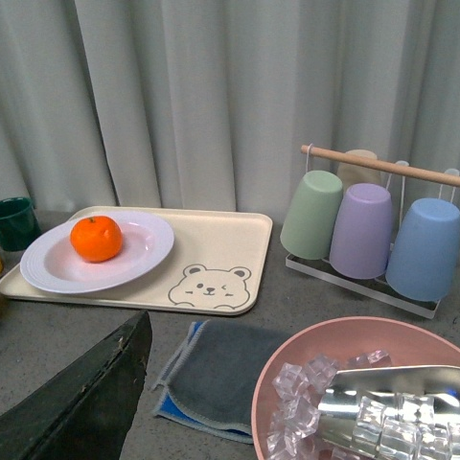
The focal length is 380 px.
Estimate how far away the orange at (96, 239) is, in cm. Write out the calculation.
Physical size ≈ 7.2 cm
Edges: (96, 216), (96, 262)
Size in pixels = 262 - 216 = 46 px
Depth = focal length · physical size / size in pixels = 380 · 7.2 / 46 = 59.5 cm
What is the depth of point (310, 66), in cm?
56.6
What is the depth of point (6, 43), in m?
0.61
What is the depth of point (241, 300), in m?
0.53
